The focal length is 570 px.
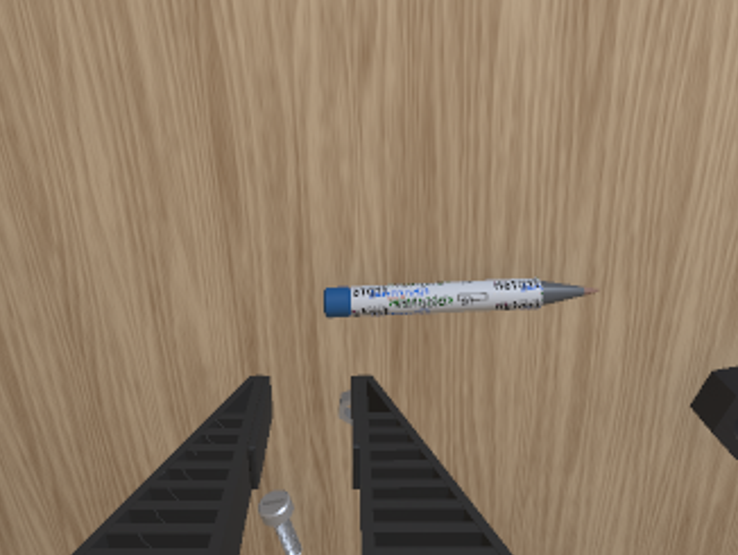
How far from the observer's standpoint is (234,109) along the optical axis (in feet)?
0.64

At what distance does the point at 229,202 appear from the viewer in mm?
209

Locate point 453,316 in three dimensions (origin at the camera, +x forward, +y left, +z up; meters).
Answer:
(0.231, -0.033, -0.015)

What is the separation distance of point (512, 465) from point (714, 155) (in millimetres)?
152

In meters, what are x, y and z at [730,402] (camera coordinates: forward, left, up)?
(0.232, -0.139, -0.048)

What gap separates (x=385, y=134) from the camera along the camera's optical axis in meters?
0.20

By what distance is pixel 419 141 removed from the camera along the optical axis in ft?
0.66

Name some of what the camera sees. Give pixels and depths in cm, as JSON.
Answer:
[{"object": "marker", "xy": [447, 297], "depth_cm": 21.5}, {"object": "bolt", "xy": [277, 517], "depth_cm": 25.7}]

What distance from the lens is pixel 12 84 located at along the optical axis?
189mm

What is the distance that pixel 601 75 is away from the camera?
0.19 m

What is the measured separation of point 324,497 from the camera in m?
0.27

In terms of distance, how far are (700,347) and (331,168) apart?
166 millimetres

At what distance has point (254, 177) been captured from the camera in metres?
0.20
